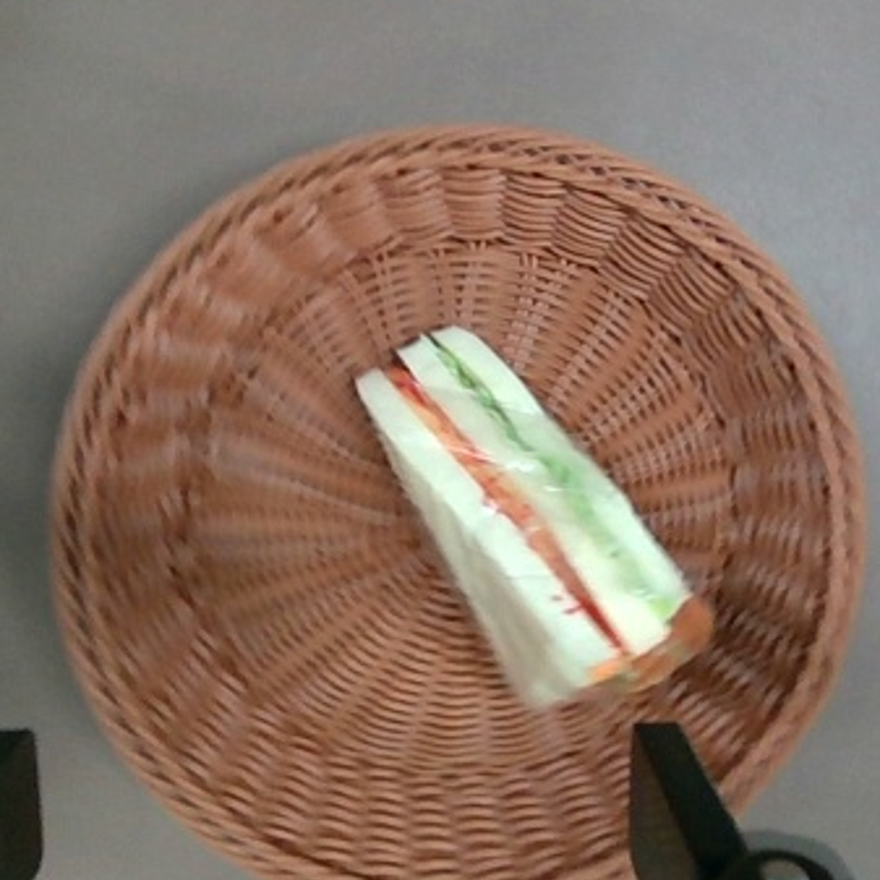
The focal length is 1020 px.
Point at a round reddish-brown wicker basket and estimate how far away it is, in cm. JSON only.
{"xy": [173, 536], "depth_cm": 39.0}
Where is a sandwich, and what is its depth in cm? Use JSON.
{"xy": [526, 510], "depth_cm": 32.4}
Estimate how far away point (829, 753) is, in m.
0.442
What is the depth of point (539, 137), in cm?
35.0
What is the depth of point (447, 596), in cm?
39.9
